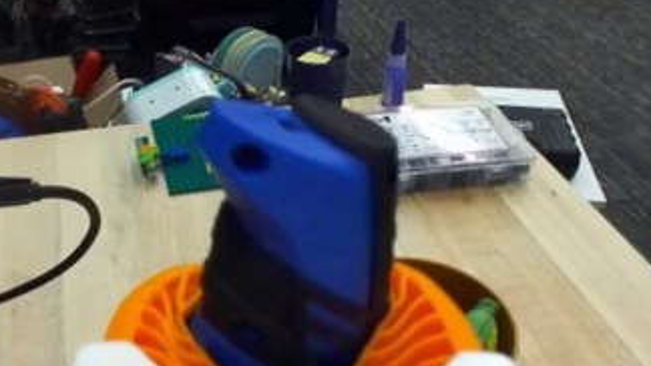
1. What's the camera's distance to the point at x=15, y=322 (inches)?
24.5 inches.
2. Work out how far the point at x=103, y=278 is from the camera's viewpoint. I need it in inches.
26.6 inches.
3. Which sits in front relative to the camera, the point at x=517, y=198 or the point at x=264, y=17?
The point at x=517, y=198.
4. Camera distance of the point at x=573, y=228 (inches)?
31.0 inches.
5. Which is at less depth: the point at x=511, y=23 or the point at x=67, y=288?
The point at x=67, y=288.
6. How far is the point at x=15, y=322 to the point at x=517, y=198 (inches)?
21.1 inches.
